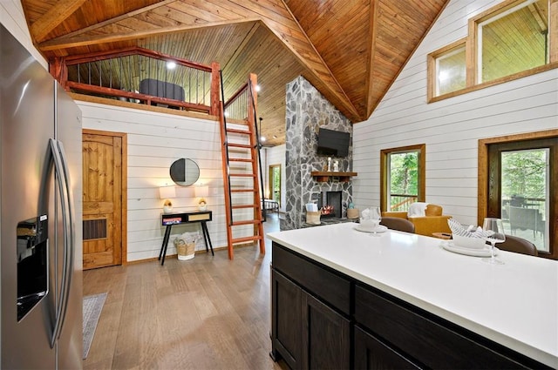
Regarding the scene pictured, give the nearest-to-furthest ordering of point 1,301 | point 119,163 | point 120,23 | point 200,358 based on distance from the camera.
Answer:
point 1,301, point 200,358, point 120,23, point 119,163

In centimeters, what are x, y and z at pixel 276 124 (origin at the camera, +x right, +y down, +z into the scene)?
(-8, -214, 828)

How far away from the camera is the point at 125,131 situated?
12.4 ft

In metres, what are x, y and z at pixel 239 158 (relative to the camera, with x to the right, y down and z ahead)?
(-0.79, -0.52, 4.70)

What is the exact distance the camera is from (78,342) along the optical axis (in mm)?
1472

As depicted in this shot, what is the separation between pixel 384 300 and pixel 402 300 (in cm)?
7

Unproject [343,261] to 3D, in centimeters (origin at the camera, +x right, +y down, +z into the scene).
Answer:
(33, 38, 118)

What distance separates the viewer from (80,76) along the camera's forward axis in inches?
226

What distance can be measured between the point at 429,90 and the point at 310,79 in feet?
7.73

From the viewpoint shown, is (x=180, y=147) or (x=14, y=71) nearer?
(x=14, y=71)

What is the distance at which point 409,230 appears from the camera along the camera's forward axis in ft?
7.35

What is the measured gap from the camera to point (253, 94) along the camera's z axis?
15.3 feet

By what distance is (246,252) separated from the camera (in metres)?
4.44

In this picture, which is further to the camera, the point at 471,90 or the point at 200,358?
the point at 471,90

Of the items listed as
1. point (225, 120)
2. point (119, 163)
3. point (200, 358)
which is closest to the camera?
point (200, 358)

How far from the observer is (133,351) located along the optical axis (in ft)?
6.16

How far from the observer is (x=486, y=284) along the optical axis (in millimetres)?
916

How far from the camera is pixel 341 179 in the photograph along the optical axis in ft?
19.3

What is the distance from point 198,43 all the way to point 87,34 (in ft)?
7.46

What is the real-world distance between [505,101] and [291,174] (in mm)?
3828

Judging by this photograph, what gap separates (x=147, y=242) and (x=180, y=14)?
3526 millimetres

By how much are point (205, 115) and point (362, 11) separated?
3167 mm

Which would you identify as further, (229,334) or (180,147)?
(180,147)
